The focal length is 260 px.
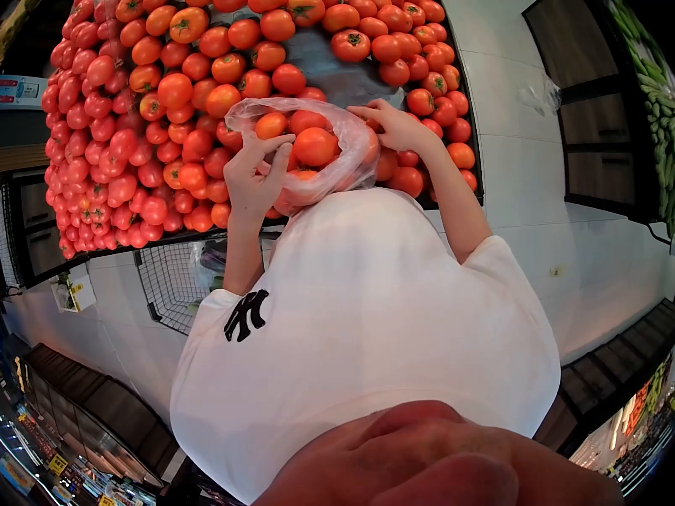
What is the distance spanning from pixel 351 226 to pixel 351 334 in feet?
0.537

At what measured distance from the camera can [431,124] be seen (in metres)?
0.478

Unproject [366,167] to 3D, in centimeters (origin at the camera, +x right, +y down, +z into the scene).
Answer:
(5.2, -14.8, 43.1)

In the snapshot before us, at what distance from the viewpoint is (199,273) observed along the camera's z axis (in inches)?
46.28

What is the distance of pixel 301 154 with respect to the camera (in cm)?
38.5

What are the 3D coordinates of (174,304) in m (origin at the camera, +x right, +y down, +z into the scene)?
(-0.836, 0.273, 1.134)

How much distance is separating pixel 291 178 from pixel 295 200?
0.050 metres

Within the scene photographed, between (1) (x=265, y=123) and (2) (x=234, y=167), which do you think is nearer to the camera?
(2) (x=234, y=167)

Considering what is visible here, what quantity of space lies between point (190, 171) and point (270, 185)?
0.935 feet

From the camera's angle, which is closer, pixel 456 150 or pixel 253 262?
pixel 253 262

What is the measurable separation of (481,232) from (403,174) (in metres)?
0.193

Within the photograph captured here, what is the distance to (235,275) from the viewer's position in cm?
37.1

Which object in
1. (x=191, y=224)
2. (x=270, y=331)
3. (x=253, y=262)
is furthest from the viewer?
(x=191, y=224)

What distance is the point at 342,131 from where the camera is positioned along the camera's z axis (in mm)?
355

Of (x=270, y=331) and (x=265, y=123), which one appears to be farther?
(x=265, y=123)

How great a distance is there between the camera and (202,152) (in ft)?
1.430

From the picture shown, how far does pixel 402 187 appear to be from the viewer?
0.507 m

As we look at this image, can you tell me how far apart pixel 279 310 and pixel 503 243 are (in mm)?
375

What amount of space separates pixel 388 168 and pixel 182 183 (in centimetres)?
41.6

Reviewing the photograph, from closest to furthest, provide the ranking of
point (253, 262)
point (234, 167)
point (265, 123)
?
point (234, 167) → point (253, 262) → point (265, 123)

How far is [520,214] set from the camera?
135.0 cm

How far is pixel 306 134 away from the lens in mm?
380

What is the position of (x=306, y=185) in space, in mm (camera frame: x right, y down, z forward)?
(-43, -96, 355)
